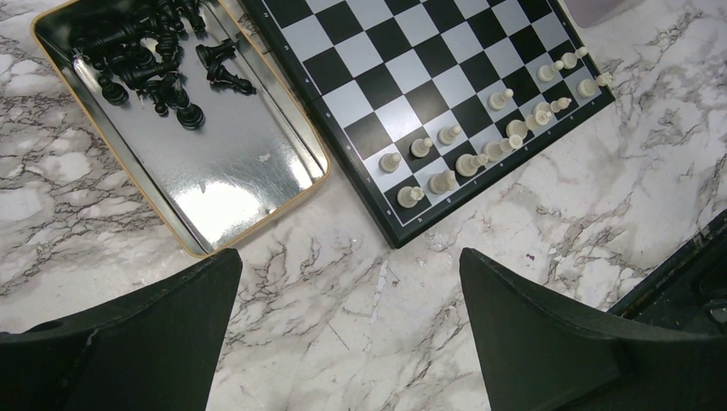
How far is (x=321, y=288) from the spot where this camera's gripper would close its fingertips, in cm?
16.9

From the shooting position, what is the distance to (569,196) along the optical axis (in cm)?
37.3

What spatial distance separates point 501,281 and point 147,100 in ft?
0.978

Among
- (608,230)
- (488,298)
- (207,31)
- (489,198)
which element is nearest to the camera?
(488,298)

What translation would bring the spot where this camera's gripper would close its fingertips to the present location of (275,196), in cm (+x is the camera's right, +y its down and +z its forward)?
(-6.7, -3.0, 15.5)

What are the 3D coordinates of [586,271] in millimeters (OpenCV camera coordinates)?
(220, 62, 369)

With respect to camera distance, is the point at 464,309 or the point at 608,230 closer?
the point at 464,309

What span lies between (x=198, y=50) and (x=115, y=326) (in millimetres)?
275

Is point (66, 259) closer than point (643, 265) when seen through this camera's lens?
Yes

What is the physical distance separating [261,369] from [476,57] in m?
0.330

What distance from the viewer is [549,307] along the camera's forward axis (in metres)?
0.086

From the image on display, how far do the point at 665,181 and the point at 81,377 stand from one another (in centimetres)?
51.1

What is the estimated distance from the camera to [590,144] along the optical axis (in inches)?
15.14

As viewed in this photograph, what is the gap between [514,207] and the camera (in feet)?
1.172

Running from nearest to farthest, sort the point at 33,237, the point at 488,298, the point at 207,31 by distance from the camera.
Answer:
the point at 488,298
the point at 33,237
the point at 207,31

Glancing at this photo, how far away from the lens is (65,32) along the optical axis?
0.263 metres

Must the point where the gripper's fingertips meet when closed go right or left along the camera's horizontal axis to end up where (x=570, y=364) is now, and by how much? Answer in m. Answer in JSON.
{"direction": "right", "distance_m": 0.047}

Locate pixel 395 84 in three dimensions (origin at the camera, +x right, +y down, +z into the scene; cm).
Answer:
(2.5, -10.9, 32.3)

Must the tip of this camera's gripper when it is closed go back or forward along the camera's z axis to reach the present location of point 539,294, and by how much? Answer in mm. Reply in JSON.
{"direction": "back", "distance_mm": 53}

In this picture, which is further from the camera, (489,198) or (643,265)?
(643,265)

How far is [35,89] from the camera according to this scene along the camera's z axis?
10.84 inches

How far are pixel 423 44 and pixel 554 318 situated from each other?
0.307 m

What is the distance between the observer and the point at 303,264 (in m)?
0.307

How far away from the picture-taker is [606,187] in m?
0.385

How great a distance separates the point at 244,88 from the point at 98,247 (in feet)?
0.541

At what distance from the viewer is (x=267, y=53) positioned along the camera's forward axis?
0.317 meters

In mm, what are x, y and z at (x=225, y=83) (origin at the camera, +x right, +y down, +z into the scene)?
(-117, -104, 304)
